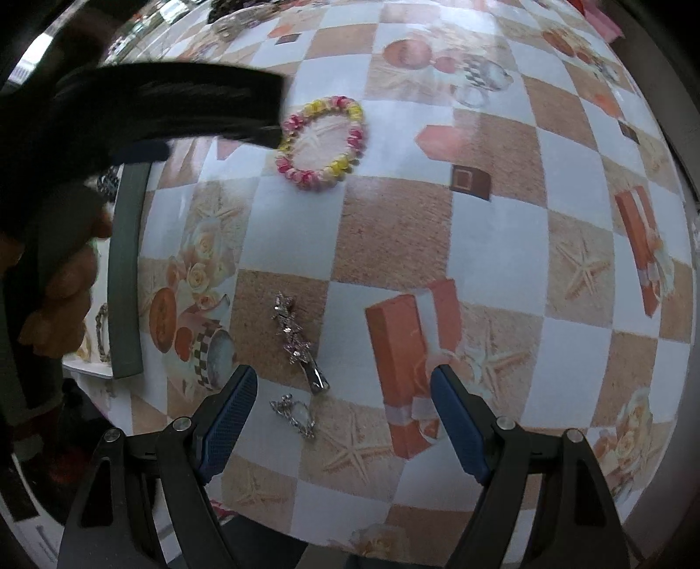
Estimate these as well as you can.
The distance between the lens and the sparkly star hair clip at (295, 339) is 0.15 m.
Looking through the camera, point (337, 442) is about 0.15 m away.
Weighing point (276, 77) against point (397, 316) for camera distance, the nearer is point (276, 77).
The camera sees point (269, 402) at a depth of 0.16 m.
